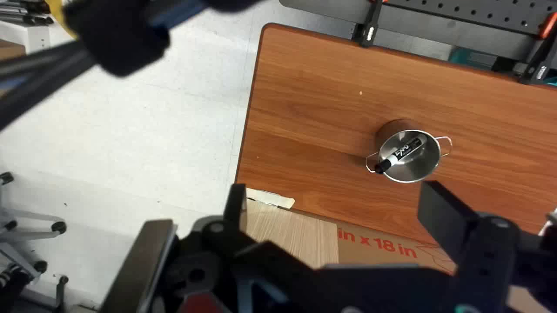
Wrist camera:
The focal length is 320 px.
Work out which of the black cap located at column 383, row 166 and the spot at column 216, row 138 is closer to the camera.

black cap located at column 383, row 166

What is the distance between the camera and the spot at column 341, row 40 (millimeters)? Leave out the unit.

540

Compute the norm of the vector from the black cap located at column 383, row 166 to the spot at column 500, row 51. (Unit: millimeters) Leave out the unit.

264

